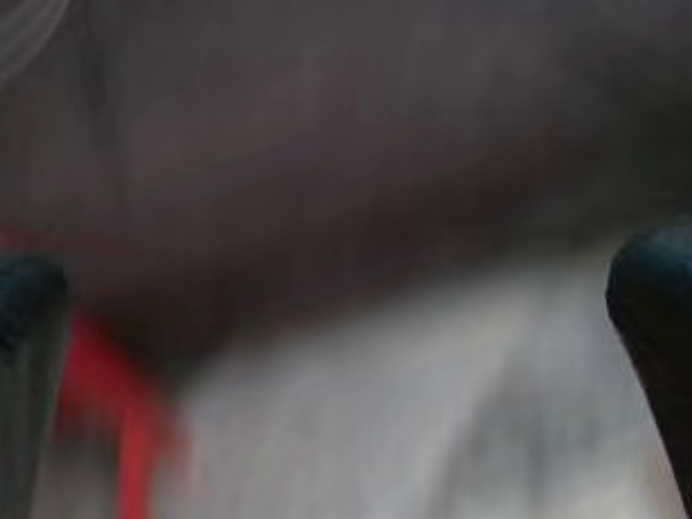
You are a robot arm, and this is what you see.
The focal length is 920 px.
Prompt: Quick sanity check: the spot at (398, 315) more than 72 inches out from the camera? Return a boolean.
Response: False

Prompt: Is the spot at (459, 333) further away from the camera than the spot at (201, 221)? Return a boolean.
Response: True

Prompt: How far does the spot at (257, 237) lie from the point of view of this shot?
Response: The camera is 30.8 inches from the spot at (257, 237).

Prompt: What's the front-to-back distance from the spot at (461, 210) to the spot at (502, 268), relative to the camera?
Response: The gap is 6.0 inches.

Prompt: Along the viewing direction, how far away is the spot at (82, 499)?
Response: Maybe 35.4 inches.

